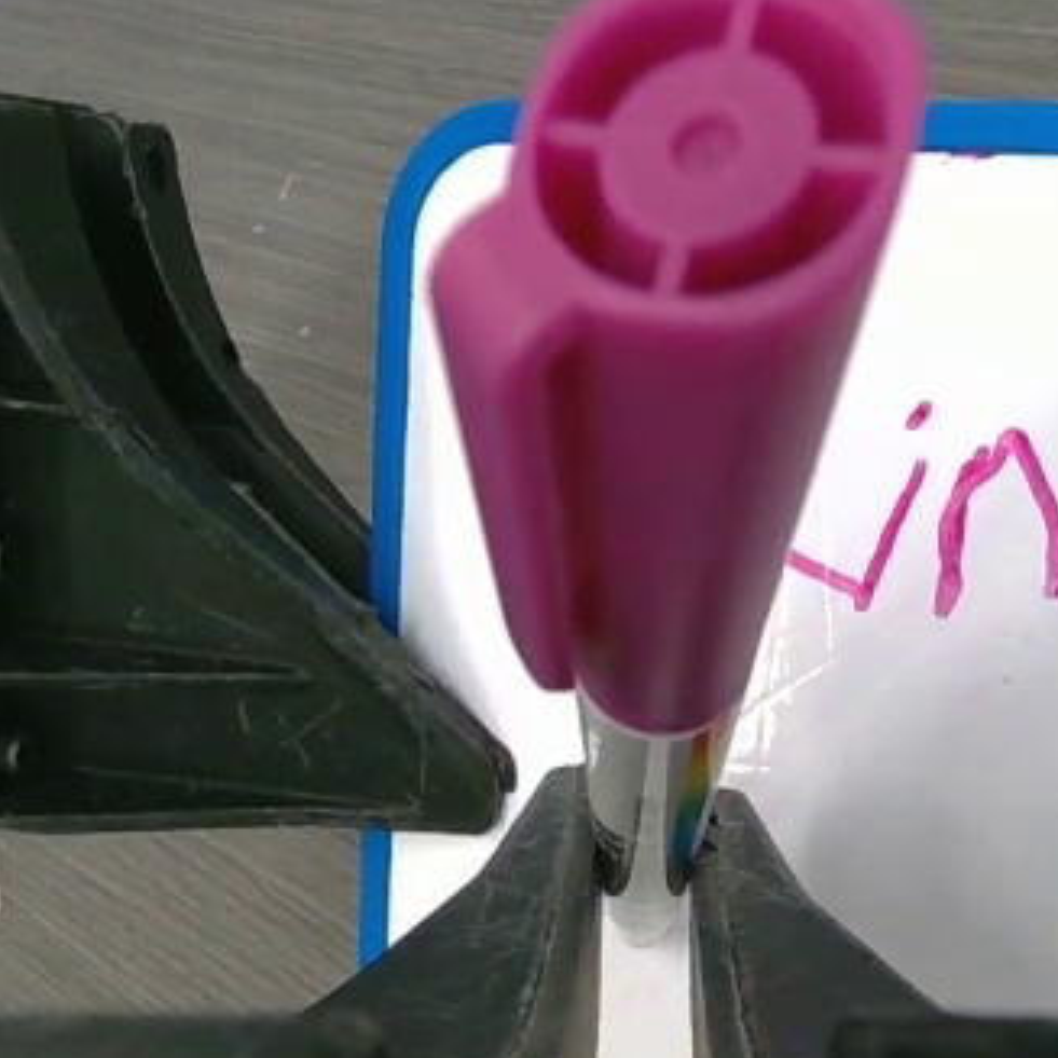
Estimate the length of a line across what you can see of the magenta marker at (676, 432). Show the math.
Physical span: about 1.6 cm
Endpoints: (448, 362), (810, 474)
Span in pixels = sqrt((810 - 448)^2 + (474 - 362)^2) = 379 px
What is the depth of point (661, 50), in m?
0.045
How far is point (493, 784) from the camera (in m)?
0.199
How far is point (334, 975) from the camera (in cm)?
29.4
